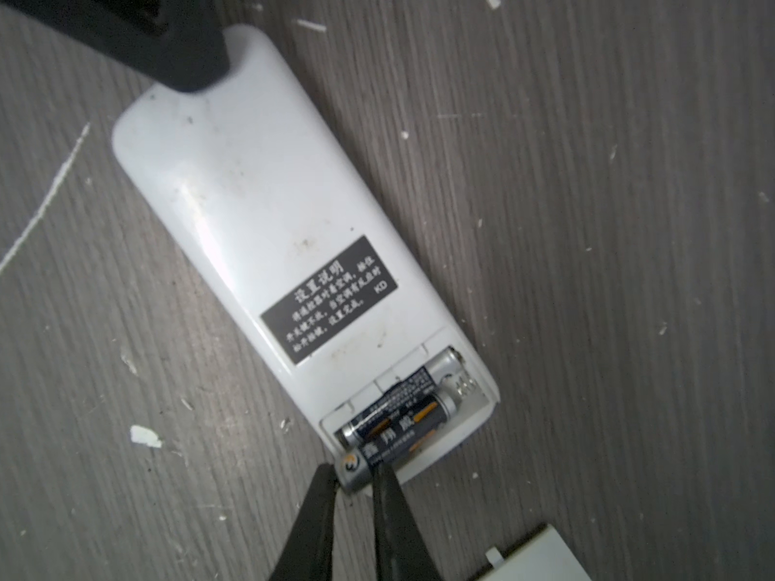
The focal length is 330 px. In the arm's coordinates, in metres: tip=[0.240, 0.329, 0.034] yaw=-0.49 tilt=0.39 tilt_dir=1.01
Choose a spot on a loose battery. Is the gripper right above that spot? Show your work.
Loose battery: at (395, 437)
Where the gripper would land: (352, 440)
Offset right in the image ≈ 0.012 m
Offset up in the image ≈ 0.010 m
Image right, in the arm's axes = (cos(yaw), sin(yaw)) = (cos(-0.49), sin(-0.49)) = (0.882, -0.471)
Image up, in the arm's axes = (-sin(yaw), cos(yaw)) = (0.471, 0.882)
Move = offset right * image right + offset up * image up = 0.012 * (0.882, -0.471) + 0.010 * (0.471, 0.882) = (0.015, 0.003) m
Target = tip + move = (0.240, 0.329) + (0.015, 0.003) = (0.255, 0.332) m
Length of the move = sqrt(0.015^2 + 0.003^2) = 0.015 m
Lined up (within 0.02 m)? 0.015 < 0.02, so yes
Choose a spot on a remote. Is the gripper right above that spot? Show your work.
Remote: at (254, 201)
Where the gripper would land: (352, 440)
Offset right in the image ≈ -0.027 m
Offset up in the image ≈ 0.074 m
Image right, in the arm's axes = (cos(yaw), sin(yaw)) = (cos(-0.49), sin(-0.49)) = (0.882, -0.471)
Image up, in the arm's axes = (-sin(yaw), cos(yaw)) = (0.471, 0.882)
Move = offset right * image right + offset up * image up = -0.027 * (0.882, -0.471) + 0.074 * (0.471, 0.882) = (0.011, 0.078) m
Target = tip + move = (0.240, 0.329) + (0.011, 0.078) = (0.251, 0.407) m
Length of the move = sqrt(0.011^2 + 0.078^2) = 0.079 m
Lined up (within 0.02 m)? 0.079 >= 0.02, so no
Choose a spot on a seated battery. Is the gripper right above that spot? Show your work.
Seated battery: at (410, 388)
Where the gripper would land: (352, 440)
Offset right in the image ≈ 0.017 m
Offset up in the image ≈ 0.023 m
Image right, in the arm's axes = (cos(yaw), sin(yaw)) = (cos(-0.49), sin(-0.49)) = (0.882, -0.471)
Image up, in the arm's axes = (-sin(yaw), cos(yaw)) = (0.471, 0.882)
Move = offset right * image right + offset up * image up = 0.017 * (0.882, -0.471) + 0.023 * (0.471, 0.882) = (0.026, 0.012) m
Target = tip + move = (0.240, 0.329) + (0.026, 0.012) = (0.266, 0.341) m
Length of the move = sqrt(0.026^2 + 0.012^2) = 0.029 m
Lined up (within 0.02 m)? 0.029 >= 0.02, so no
